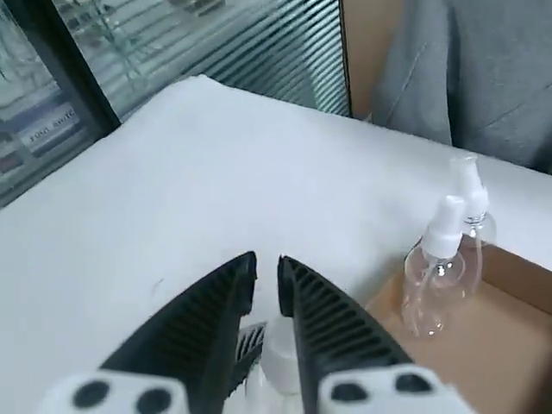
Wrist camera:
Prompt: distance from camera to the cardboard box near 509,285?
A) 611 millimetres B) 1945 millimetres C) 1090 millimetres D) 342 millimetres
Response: D

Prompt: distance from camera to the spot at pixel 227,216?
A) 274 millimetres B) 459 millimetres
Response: B

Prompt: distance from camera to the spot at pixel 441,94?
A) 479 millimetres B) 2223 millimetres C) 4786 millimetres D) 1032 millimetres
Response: A

